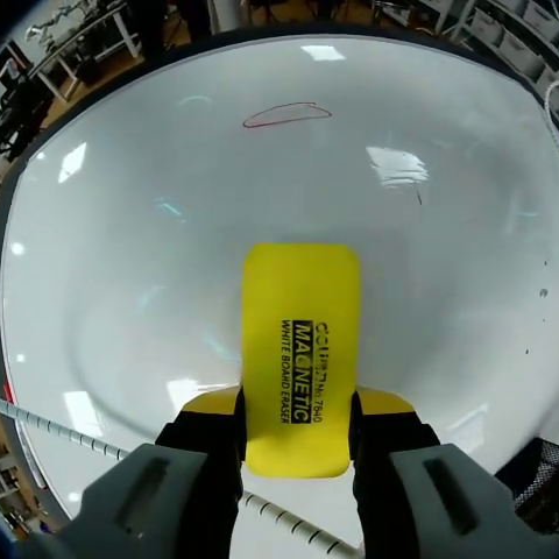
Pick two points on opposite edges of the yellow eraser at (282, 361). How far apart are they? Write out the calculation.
Physical size ≈ 4.4 cm
Edges: (242, 361), (355, 361)
Size in the image = 355 - 242 = 113 px
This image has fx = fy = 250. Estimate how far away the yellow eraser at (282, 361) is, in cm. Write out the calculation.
Distance = focal length × physical size / size in the image = 250 × 4.4 / 113 = 9.7 cm
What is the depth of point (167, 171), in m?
0.139
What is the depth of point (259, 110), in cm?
14.6
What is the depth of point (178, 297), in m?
0.127
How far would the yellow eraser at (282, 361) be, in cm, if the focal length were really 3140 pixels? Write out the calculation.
Distance = focal length × physical size / size in the image = 3140 × 4.4 / 113 = 122.3 cm
